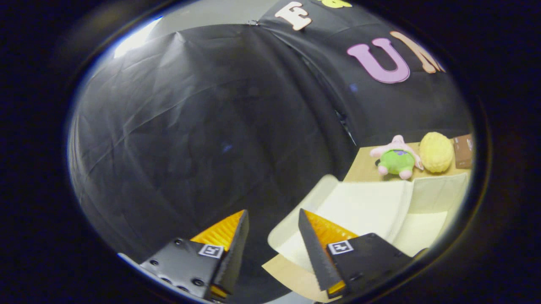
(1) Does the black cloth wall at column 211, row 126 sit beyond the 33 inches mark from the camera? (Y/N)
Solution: N
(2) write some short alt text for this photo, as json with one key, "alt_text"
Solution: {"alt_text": "fisheye view of a two-fingered gripper over a pale open container, with small toys nearby and colorful letters on a black backdrop"}
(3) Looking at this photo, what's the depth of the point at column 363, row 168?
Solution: 19.3 inches from the camera.
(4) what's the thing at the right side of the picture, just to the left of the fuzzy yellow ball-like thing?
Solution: it looks like a small pink and green plush toy.
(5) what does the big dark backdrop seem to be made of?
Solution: black fabric or plastic sheeting
